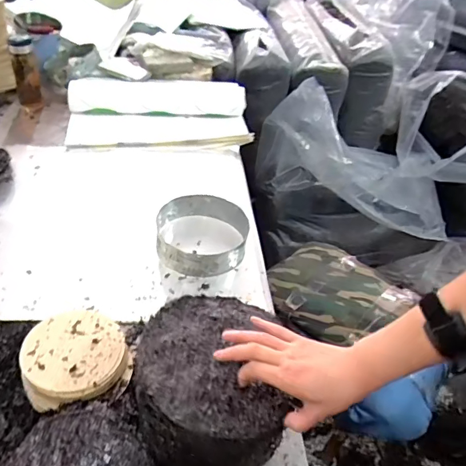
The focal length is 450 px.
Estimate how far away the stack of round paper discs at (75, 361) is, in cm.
66.7
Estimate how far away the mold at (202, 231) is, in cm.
88.7
